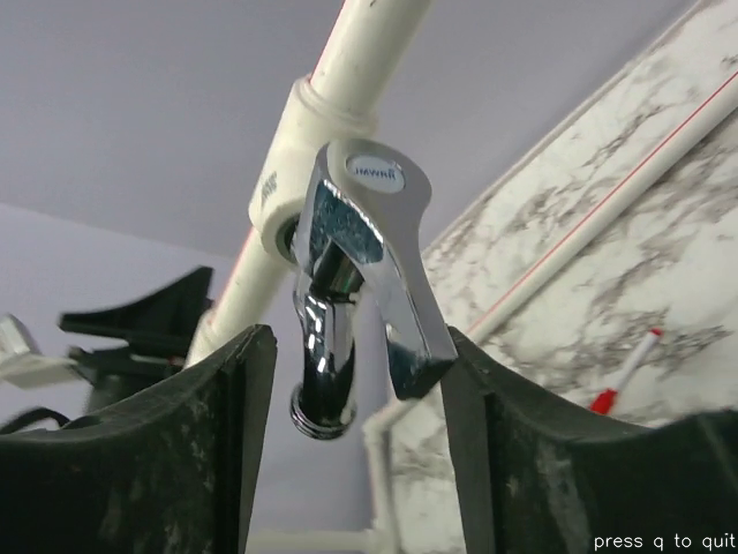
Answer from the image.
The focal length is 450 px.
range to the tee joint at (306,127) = 15 cm
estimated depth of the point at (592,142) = 55 cm
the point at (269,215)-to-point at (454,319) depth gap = 57 cm
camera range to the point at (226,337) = 24 cm
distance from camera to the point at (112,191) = 70 cm
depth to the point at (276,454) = 74 cm
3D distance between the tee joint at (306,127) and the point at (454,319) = 59 cm
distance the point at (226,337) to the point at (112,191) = 60 cm
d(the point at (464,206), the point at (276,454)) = 51 cm
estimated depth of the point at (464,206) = 75 cm
